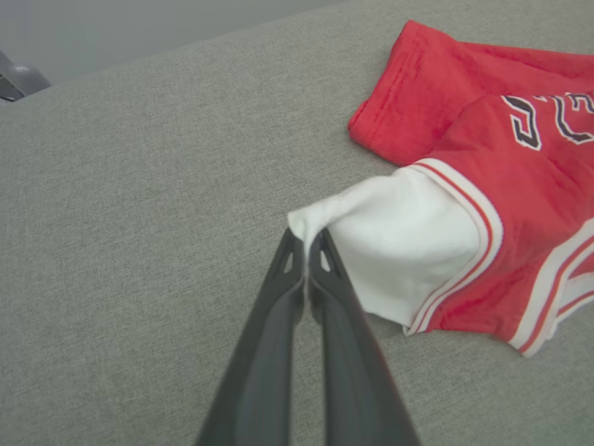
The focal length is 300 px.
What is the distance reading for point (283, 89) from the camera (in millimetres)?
257

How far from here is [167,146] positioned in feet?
0.779

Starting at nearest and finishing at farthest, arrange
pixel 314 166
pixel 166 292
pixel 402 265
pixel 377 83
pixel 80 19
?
pixel 402 265 < pixel 166 292 < pixel 314 166 < pixel 377 83 < pixel 80 19

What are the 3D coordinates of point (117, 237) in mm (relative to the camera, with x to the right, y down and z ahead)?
(-127, 10, 211)

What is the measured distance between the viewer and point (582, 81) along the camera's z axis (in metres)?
0.248

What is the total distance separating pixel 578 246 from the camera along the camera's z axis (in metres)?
0.185

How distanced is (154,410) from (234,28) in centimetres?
56.5

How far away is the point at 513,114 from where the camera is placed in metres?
0.191

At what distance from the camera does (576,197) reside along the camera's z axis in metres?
0.172

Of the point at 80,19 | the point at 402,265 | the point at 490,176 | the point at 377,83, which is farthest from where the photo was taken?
the point at 80,19

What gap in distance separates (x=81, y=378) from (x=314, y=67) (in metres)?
0.292

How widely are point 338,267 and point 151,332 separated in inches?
6.09

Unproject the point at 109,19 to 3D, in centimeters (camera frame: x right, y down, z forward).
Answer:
(-28.9, -31.4, 44.0)

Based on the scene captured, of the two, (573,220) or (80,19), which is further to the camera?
(80,19)

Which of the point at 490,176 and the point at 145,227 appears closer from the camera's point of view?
the point at 490,176

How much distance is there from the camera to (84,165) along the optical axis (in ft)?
0.771

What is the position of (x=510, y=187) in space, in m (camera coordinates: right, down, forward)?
(0.113, -0.019, 0.158)

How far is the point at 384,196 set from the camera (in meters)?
0.128

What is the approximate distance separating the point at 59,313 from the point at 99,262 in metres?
0.040

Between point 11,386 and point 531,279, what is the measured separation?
0.330m

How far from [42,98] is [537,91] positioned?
1.490 feet

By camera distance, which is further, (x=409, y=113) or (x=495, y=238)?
(x=409, y=113)

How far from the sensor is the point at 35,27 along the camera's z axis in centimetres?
41.3
